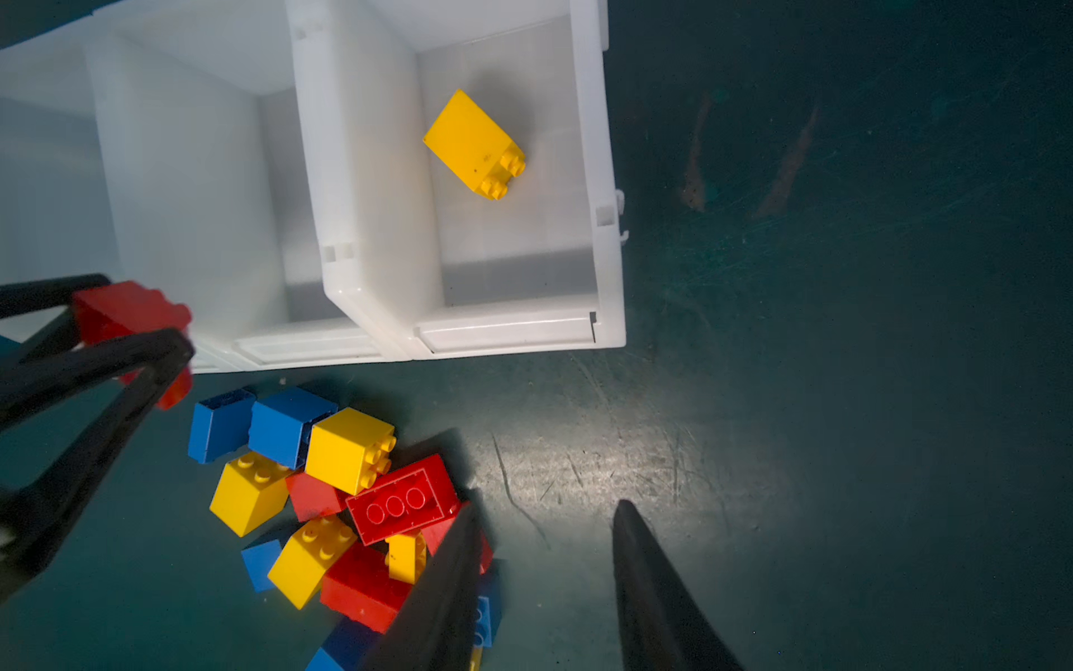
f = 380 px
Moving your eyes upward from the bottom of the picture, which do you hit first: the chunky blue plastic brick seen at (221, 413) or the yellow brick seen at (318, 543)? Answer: the yellow brick
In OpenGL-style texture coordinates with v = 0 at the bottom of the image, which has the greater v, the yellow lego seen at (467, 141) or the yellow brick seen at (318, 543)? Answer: the yellow lego
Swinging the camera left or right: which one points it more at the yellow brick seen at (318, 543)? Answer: left
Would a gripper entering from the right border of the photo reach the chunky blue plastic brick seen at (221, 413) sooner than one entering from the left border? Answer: no
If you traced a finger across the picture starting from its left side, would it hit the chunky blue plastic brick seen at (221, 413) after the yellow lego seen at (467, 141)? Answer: no
